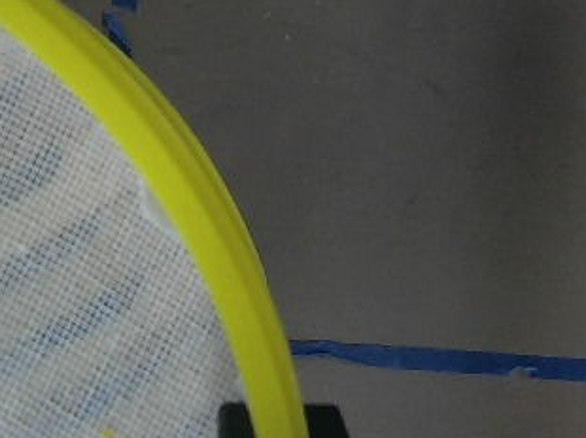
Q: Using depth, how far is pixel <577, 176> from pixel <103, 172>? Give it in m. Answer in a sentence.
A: They're about 0.267 m apart.
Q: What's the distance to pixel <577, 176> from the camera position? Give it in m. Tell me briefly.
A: 0.377 m or so.
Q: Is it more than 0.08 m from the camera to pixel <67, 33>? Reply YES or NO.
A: YES
